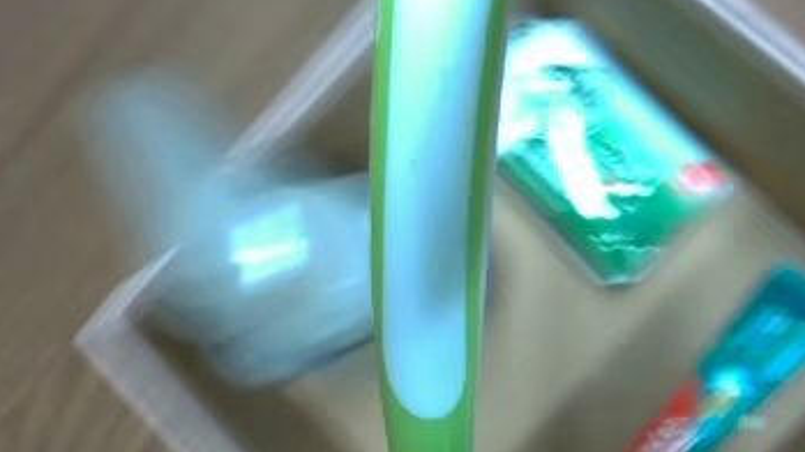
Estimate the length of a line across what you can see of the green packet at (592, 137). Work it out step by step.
Physical size ≈ 5.7 cm
Edges: (526, 199), (645, 90)
Size in pixels = √((645 - 526)² + (199 - 90)²) = 161 px
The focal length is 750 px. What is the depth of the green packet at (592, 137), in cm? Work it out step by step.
Depth = focal length · physical size / size in pixels = 750 · 5.7 / 161 = 26.6 cm
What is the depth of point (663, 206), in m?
0.260
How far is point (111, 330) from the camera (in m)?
0.218
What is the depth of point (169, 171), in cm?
32.8
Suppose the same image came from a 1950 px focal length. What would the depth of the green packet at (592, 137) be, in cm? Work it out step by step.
Depth = focal length · physical size / size in pixels = 1950 · 5.7 / 161 = 69.0 cm
